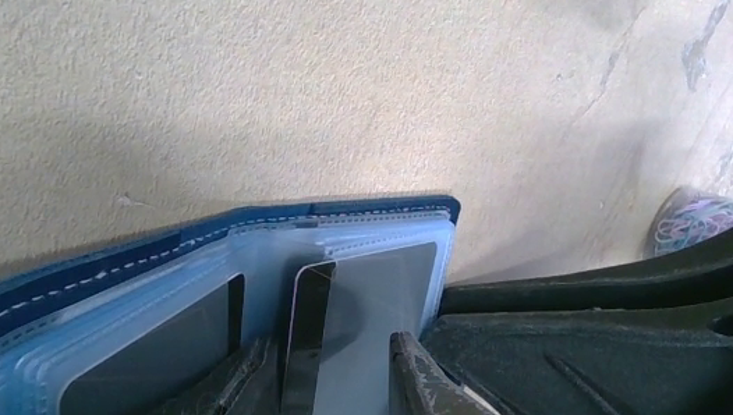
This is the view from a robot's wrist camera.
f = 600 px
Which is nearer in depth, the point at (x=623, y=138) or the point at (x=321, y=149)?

The point at (x=321, y=149)

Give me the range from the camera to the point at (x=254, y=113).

Roughly 131 millimetres

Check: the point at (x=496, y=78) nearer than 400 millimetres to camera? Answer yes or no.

Yes

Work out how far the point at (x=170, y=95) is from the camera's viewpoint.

Roughly 117 millimetres

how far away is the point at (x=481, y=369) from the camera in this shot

Roughly 178 millimetres

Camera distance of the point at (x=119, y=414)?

Roughly 109 millimetres

